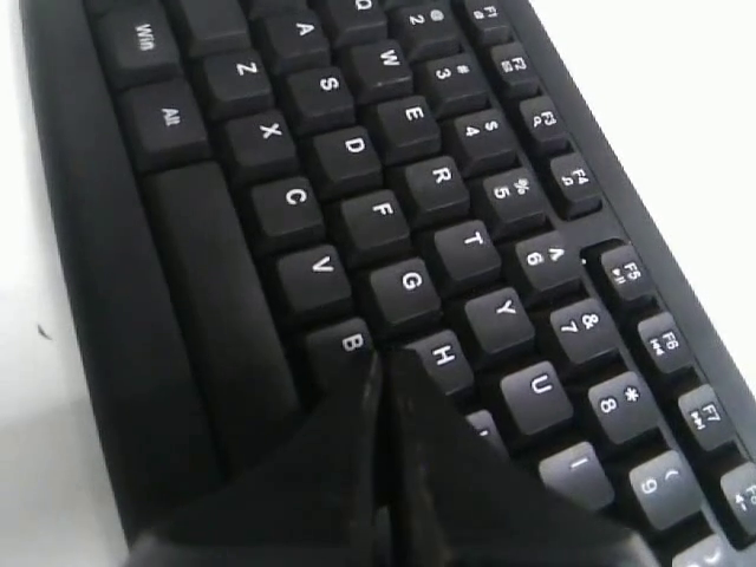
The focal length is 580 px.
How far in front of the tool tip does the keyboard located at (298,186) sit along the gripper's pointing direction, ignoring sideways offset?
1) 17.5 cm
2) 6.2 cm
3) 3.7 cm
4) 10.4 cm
3) 3.7 cm
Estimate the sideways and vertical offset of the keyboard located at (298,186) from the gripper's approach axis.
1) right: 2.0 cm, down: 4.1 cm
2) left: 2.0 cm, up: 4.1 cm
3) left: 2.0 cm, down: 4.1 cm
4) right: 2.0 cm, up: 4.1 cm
2) left: 2.0 cm, up: 4.1 cm
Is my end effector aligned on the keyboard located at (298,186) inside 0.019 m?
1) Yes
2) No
2) No
